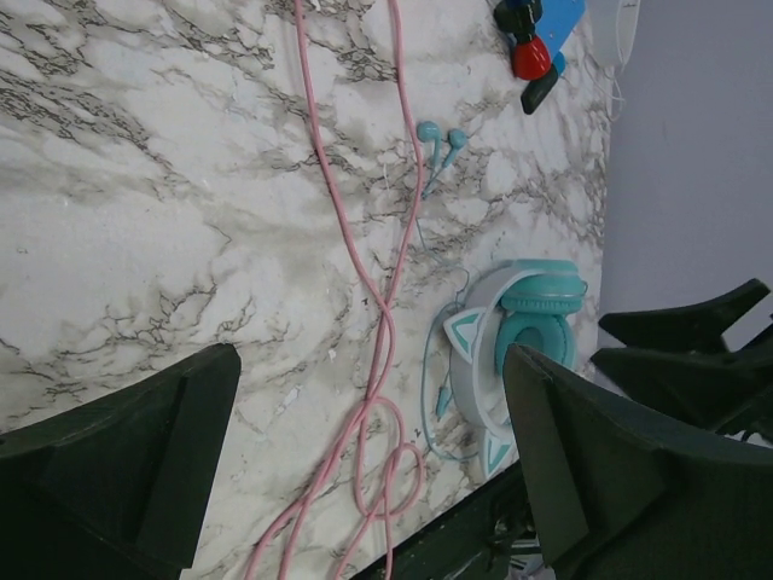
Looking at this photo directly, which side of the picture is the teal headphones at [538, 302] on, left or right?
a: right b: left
a
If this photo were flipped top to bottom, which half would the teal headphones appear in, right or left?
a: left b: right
b
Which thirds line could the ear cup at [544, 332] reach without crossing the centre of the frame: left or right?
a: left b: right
b
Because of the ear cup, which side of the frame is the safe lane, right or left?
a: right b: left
b
